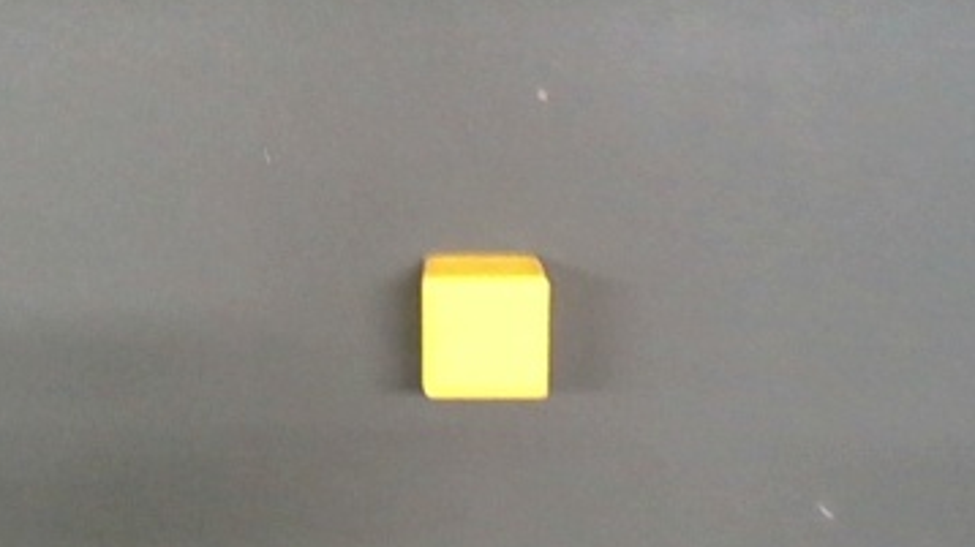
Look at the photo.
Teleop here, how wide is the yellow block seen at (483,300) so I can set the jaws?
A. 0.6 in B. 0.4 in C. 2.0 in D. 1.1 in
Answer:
C
